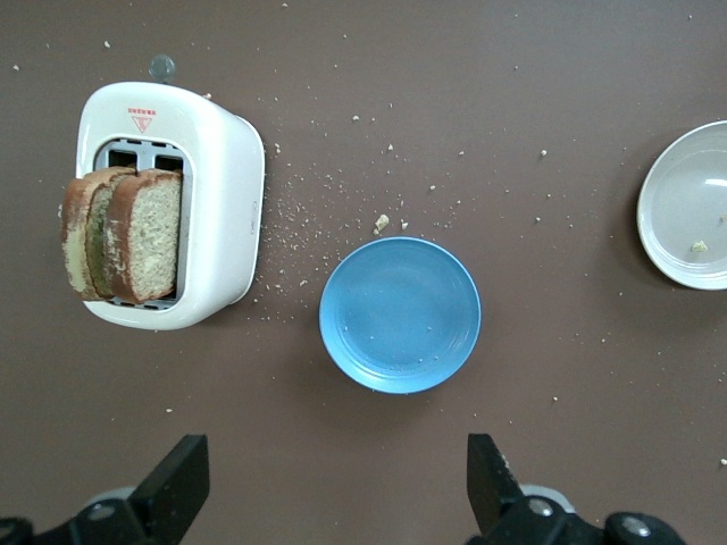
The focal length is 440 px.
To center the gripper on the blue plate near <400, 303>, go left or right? right
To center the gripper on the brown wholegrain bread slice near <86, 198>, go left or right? left
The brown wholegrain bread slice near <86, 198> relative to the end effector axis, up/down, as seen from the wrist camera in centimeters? up 10.7 centimeters
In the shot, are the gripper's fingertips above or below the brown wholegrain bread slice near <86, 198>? below
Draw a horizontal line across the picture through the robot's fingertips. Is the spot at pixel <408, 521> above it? no
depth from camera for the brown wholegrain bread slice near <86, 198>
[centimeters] approx. 32.5 centimeters
